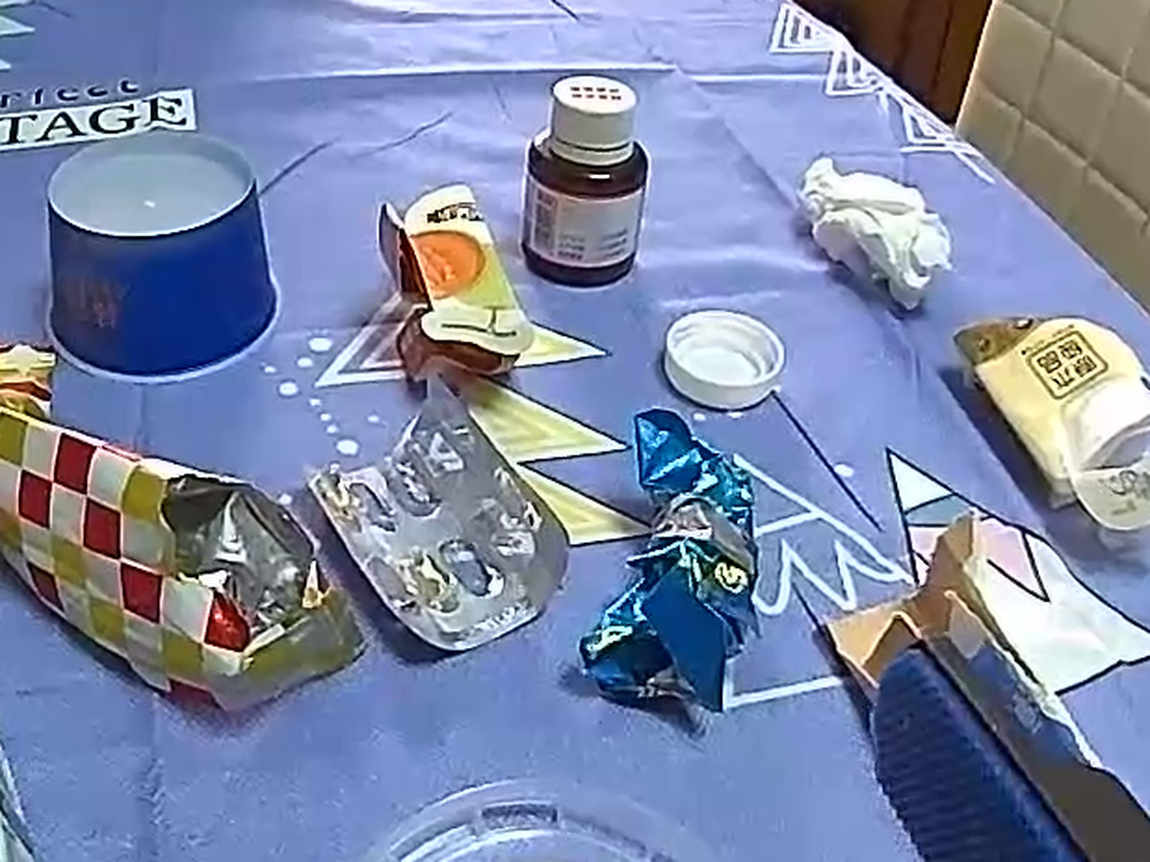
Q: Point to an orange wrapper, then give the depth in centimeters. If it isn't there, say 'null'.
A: [456, 281], 36 cm
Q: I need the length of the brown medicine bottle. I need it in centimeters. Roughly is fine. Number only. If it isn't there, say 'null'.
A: 8
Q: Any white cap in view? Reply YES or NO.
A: YES
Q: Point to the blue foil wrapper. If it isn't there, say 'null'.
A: [677, 558]
